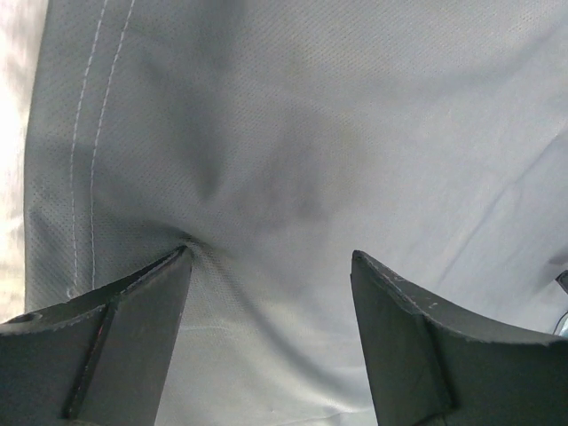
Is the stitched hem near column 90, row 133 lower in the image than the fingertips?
No.
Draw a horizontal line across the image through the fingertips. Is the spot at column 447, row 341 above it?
No.
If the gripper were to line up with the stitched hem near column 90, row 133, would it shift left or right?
I'm going with left.
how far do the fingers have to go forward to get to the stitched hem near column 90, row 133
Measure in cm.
I'd say 0.9 centimeters.
